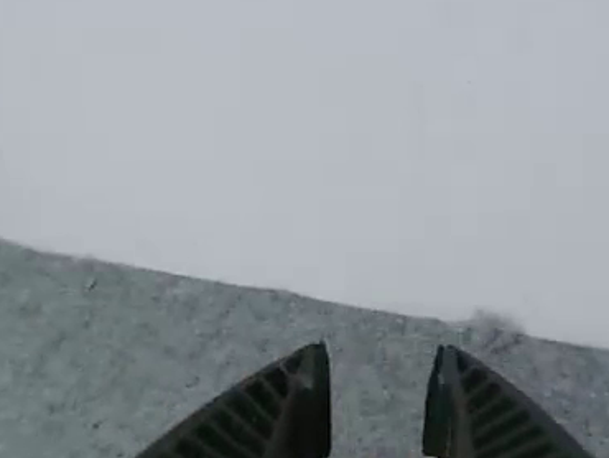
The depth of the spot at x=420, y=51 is 0.352 meters.
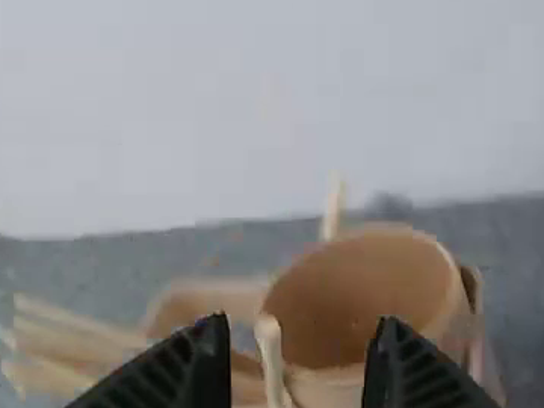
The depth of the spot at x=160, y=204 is 0.671 meters.
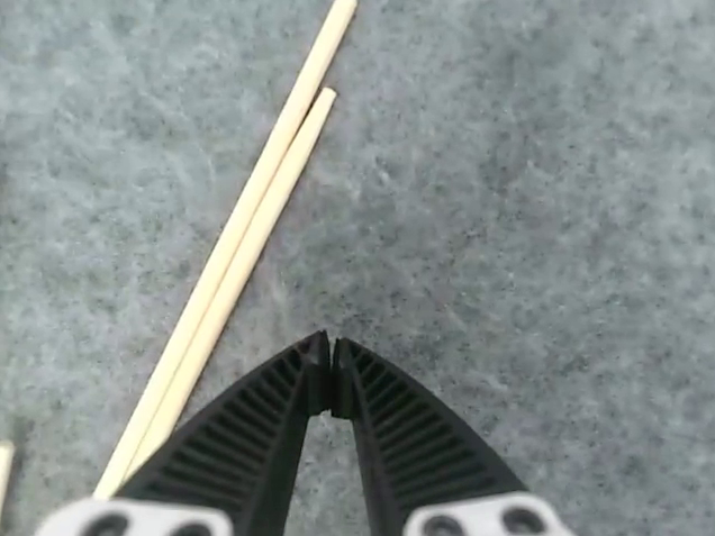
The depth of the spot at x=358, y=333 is 0.136 meters.
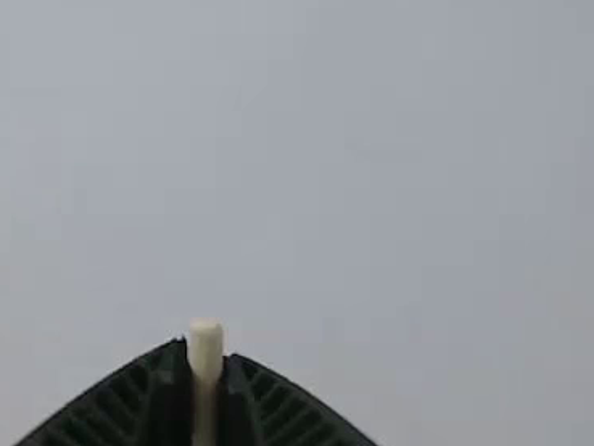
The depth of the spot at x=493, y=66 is 0.388 meters.
